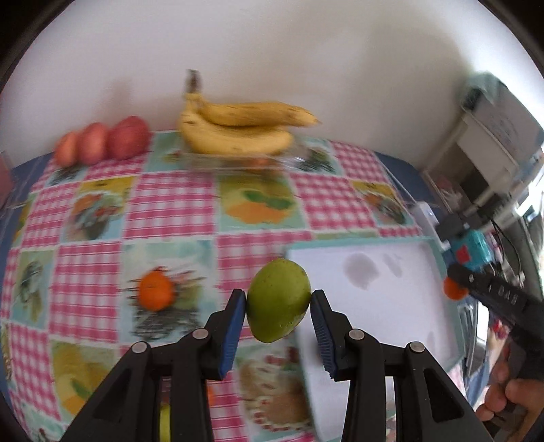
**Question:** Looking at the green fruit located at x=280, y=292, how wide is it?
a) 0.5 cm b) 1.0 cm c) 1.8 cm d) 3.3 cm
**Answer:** d) 3.3 cm

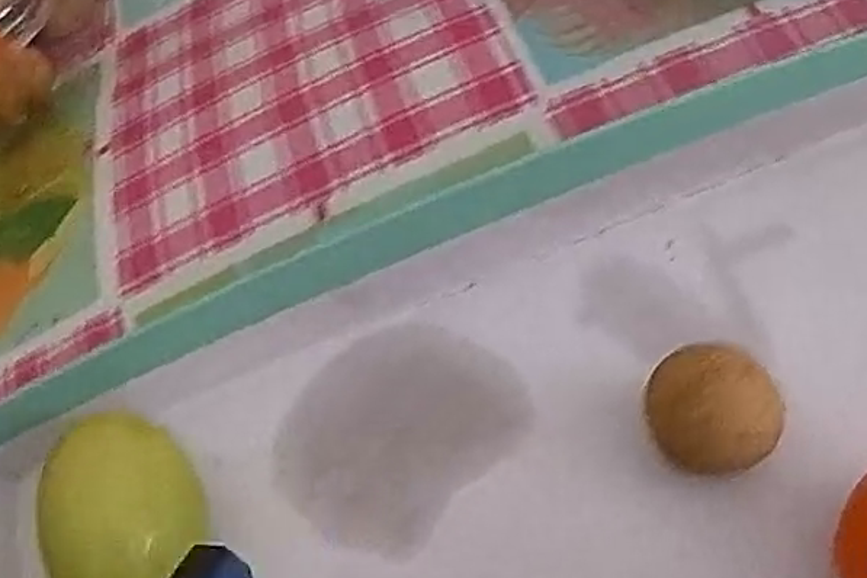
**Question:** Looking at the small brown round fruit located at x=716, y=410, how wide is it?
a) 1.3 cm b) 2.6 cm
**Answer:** b) 2.6 cm

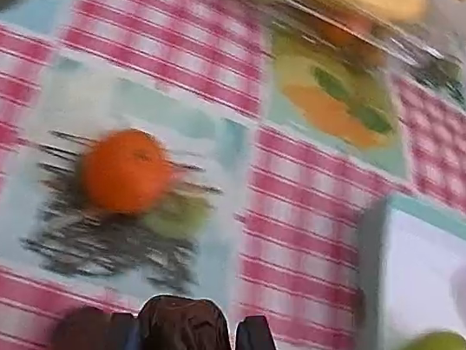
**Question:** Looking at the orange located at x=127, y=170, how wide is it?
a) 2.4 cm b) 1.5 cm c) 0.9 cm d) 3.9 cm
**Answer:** d) 3.9 cm

